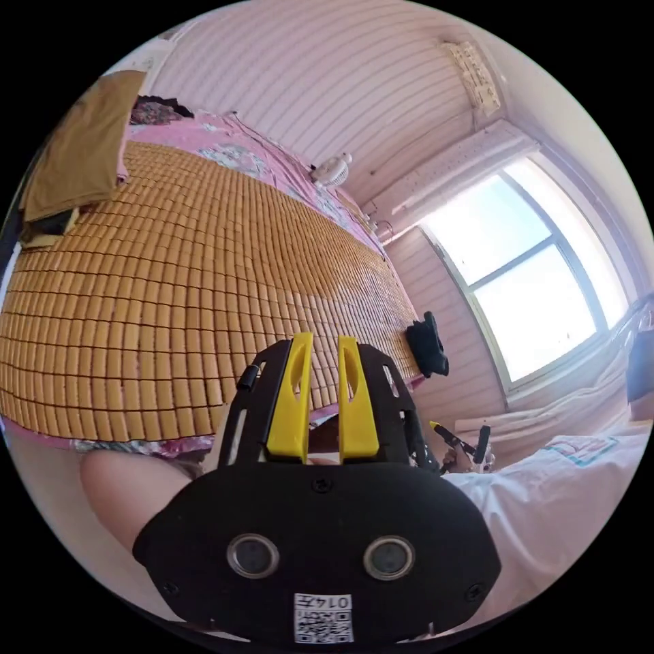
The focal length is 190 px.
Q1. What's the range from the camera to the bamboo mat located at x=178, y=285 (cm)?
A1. approx. 25.6 cm

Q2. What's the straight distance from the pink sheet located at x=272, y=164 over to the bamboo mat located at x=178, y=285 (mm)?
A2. approx. 964 mm

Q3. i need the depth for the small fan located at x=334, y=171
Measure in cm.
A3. approx. 95.8 cm

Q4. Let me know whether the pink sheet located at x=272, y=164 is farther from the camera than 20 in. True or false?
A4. true

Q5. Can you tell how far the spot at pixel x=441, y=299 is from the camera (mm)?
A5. approx. 1586 mm

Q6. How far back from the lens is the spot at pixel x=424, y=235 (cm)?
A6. approx. 168.8 cm

